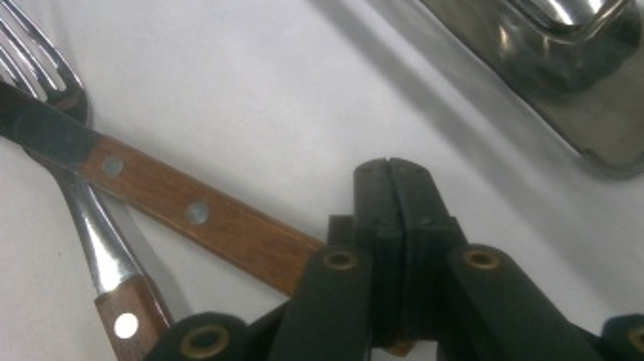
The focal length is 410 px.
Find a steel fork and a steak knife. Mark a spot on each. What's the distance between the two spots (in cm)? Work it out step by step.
Steel fork: at (103, 247), depth ≈ 11.4 cm
Steak knife: at (185, 213), depth ≈ 10.4 cm
Gap in the image plane ≈ 2.9 cm
Depth gap = 11.4 - 10.4 = 1.0 cm
Straight-line distance = √(gap in the image plane² + depth gap²) = √(2.9² + 1.0²) = 3.1 cm
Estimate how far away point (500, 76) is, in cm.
11.7
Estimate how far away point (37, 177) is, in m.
0.121
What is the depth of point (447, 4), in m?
0.113
